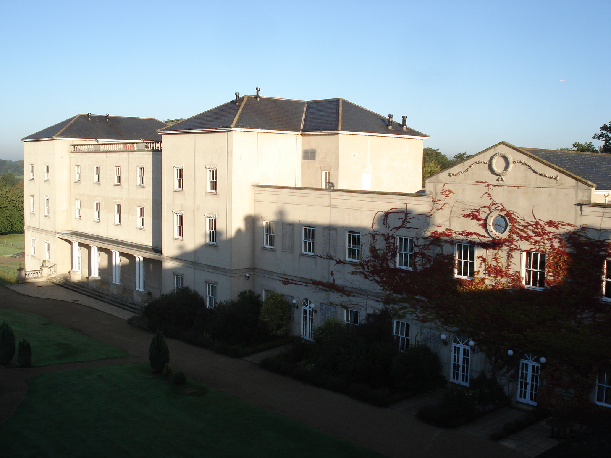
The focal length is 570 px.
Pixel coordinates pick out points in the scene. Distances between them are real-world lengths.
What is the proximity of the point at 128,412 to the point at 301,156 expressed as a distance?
1679 centimetres

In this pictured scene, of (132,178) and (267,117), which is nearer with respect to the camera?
(267,117)

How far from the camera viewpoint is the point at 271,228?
29438 mm

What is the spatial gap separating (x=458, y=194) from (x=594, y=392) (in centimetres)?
817

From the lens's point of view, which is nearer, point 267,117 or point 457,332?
point 457,332

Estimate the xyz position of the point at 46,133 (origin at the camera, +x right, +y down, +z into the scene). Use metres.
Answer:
(-20.93, -7.71, 46.00)

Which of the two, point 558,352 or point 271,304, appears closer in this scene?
point 558,352

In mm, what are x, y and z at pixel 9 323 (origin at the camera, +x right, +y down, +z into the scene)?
(-16749, 5324, 32156)

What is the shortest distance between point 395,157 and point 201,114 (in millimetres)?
11386

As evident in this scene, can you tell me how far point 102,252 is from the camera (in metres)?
43.3

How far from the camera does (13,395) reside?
842 inches

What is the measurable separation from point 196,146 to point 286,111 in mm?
5518

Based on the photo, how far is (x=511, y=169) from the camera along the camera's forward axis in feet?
65.8

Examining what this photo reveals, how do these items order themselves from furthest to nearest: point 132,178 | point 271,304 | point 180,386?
point 132,178, point 271,304, point 180,386

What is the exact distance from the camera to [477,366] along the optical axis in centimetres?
2108

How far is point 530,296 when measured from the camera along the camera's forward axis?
1944 cm

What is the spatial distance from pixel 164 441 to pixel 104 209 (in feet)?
88.9

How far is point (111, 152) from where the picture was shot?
39.9 m

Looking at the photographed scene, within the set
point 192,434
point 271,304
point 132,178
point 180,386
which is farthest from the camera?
point 132,178

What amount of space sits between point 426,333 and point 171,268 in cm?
1691

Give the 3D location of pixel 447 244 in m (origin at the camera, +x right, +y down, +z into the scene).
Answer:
(5.53, 0.59, 22.09)

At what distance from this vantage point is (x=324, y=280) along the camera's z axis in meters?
26.8

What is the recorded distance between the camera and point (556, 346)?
1861cm
